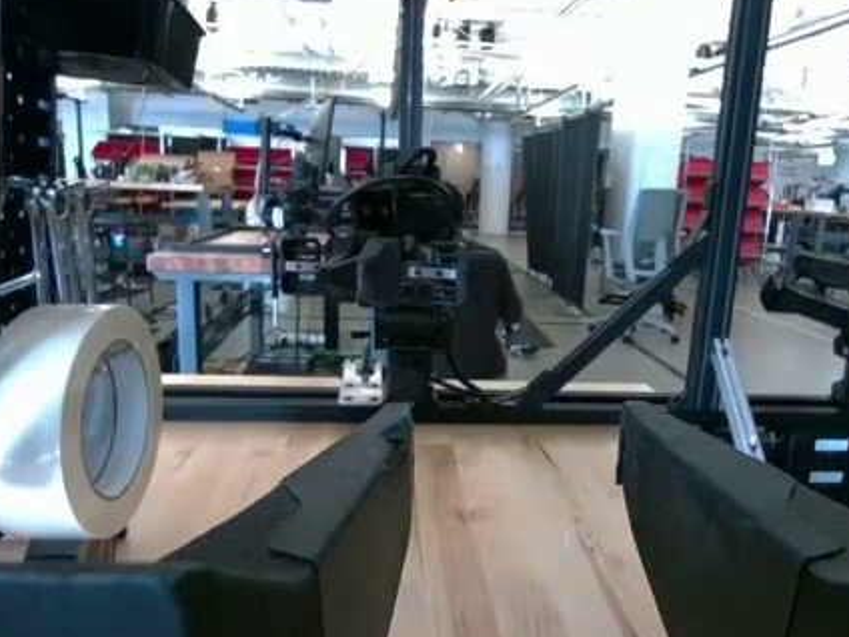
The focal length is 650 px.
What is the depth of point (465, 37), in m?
5.122
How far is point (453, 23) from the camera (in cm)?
508.8
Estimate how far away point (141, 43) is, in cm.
35.4
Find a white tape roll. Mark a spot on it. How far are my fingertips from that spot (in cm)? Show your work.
Where the fingertips would meet: at (526, 434), depth ≈ 11.0 cm
White tape roll: at (65, 437), depth ≈ 27.6 cm
Forward = object depth - fingertip depth = 27.6 - 11.0 = 16.6 cm
Right of the fingertips ≈ -18.2 cm
Down from the fingertips ≈ 3.1 cm
Distance = √(forward² + right² + down²) = √(16.6² + (-18.2)² + 3.1²) = 24.8 cm
